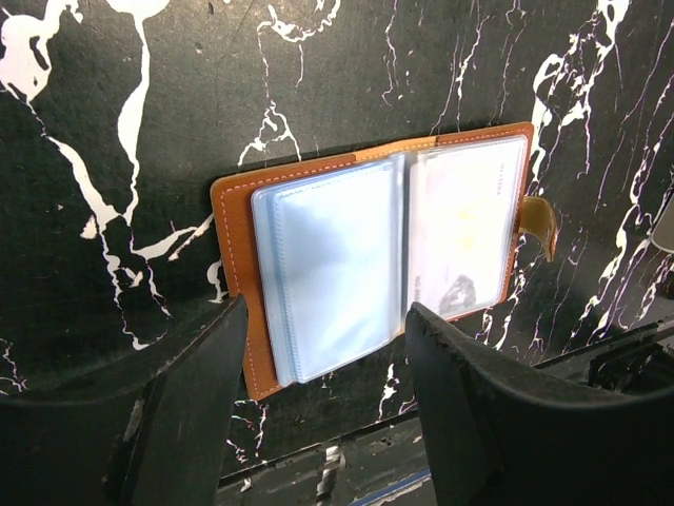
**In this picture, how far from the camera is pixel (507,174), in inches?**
The depth is 7.7 in.

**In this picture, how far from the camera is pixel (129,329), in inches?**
The depth is 5.9 in.

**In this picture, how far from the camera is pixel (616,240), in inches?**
The depth is 12.4 in.

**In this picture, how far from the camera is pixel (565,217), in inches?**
The depth is 10.5 in.

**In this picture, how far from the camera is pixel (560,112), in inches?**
The depth is 8.7 in.

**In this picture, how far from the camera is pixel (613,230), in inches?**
The depth is 12.0 in.

